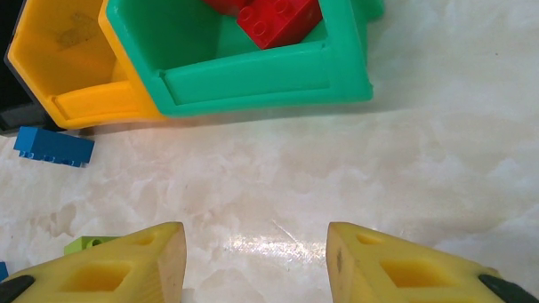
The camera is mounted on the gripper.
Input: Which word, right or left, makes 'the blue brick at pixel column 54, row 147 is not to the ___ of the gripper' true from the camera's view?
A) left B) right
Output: B
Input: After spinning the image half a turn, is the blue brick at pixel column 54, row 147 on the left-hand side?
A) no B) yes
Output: A
